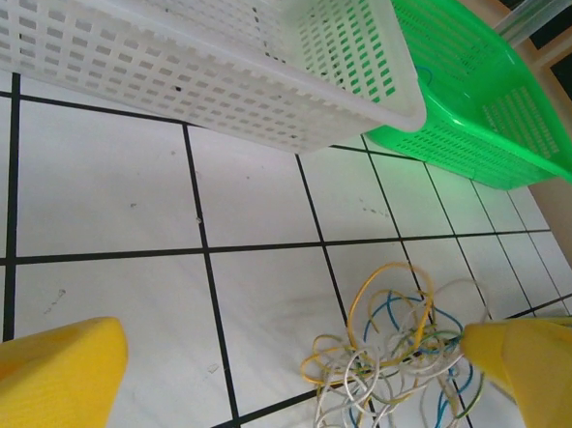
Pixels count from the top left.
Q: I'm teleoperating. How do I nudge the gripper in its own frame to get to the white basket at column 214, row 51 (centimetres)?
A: 4.6 cm to the left / 5.5 cm up / 12.2 cm forward
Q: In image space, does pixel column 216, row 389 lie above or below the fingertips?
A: below
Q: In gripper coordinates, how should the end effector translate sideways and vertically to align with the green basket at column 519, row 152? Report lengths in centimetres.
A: 21.7 cm to the right / 6.0 cm down
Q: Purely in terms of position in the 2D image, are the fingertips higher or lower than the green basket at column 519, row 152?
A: lower
